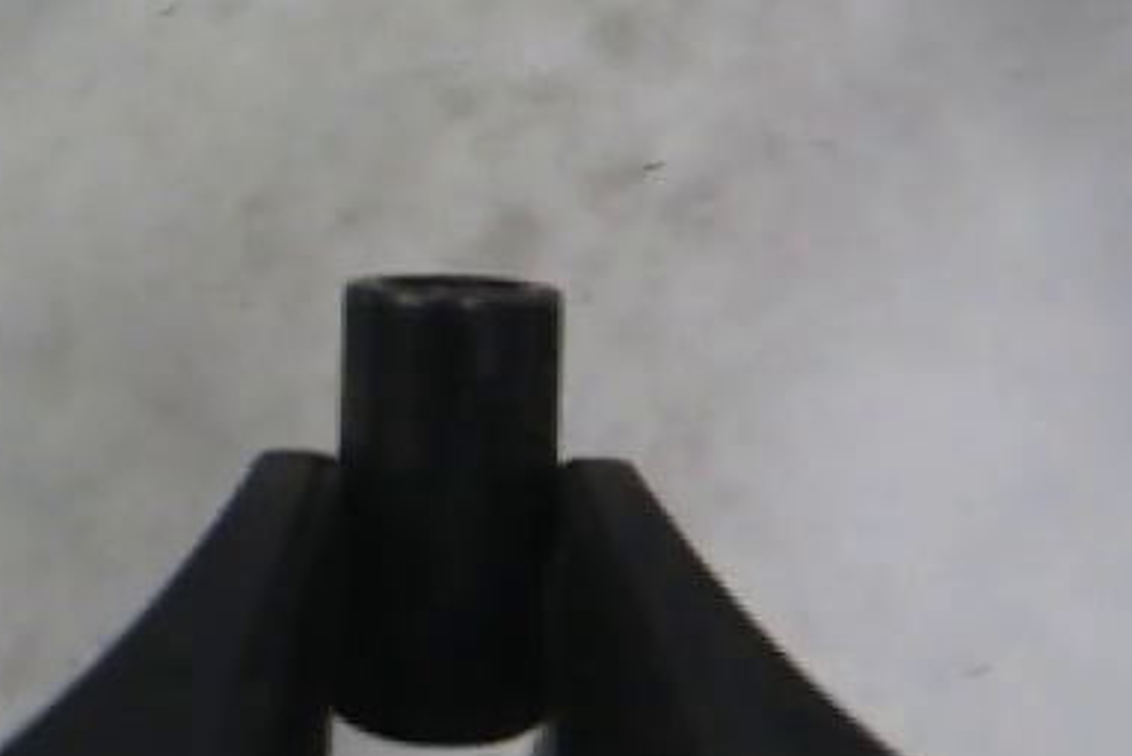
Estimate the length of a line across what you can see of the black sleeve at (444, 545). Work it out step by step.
True span ≈ 3.5 cm
Opposite edges: (436, 746), (456, 278)
Apparent span = √((456 - 436)² + (746 - 278)²) = 468 px
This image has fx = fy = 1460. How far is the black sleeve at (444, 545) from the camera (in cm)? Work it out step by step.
Distance from the camera = focal length · true span / apparent span = 1460 · 3.5 / 468 = 10.9 cm
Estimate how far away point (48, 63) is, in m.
0.276
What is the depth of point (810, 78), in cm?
31.8
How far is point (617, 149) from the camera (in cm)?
30.2
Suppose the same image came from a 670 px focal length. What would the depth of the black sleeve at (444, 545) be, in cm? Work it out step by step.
Distance from the camera = focal length · true span / apparent span = 670 · 3.5 / 468 = 5.0 cm
